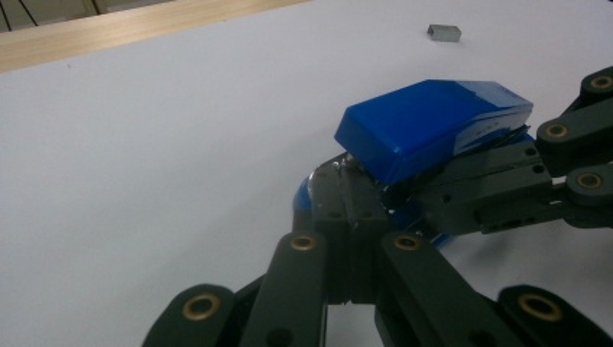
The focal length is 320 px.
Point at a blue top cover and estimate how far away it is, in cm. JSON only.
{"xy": [405, 130], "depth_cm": 8.3}
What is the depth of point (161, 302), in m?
0.109
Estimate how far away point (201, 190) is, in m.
0.141
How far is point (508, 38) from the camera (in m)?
0.271
